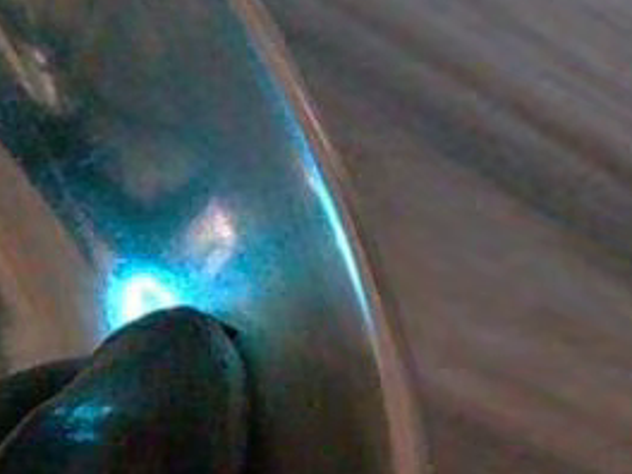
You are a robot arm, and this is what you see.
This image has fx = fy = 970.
Query: Please give distance of the point at (535, 92) from the point at (82, 49).
[A] 10.7 centimetres
[B] 5.2 centimetres
Result: [A] 10.7 centimetres
Query: depth from camera for the point at (96, 37)
[A] 30.7 centimetres
[B] 10.8 centimetres
[C] 18.2 centimetres
[D] 6.4 centimetres
Result: [B] 10.8 centimetres
Query: What's the camera's distance to the point at (396, 393)?
[A] 95.7 centimetres
[B] 19.8 centimetres
[C] 9.0 centimetres
[D] 43.6 centimetres
Result: [C] 9.0 centimetres
Query: Give me the depth of the point at (298, 113).
[A] 10.2 centimetres
[B] 21.3 centimetres
Result: [A] 10.2 centimetres
Query: The point at (96, 37) is how far from the point at (396, 393)?
[A] 16.9 centimetres
[B] 4.9 centimetres
[C] 9.1 centimetres
[D] 2.7 centimetres
Result: [B] 4.9 centimetres
